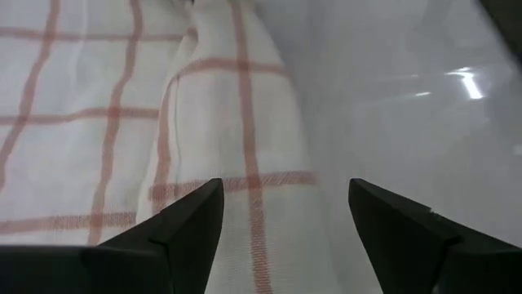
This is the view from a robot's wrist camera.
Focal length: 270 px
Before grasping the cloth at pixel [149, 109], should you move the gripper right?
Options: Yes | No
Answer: No
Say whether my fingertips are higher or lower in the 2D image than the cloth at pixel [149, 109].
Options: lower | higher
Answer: lower
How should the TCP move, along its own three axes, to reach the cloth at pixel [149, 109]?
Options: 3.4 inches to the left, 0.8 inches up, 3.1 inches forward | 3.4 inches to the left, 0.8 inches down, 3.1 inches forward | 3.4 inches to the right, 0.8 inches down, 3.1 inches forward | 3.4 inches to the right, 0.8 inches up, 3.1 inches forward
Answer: 3.4 inches to the left, 0.8 inches up, 3.1 inches forward
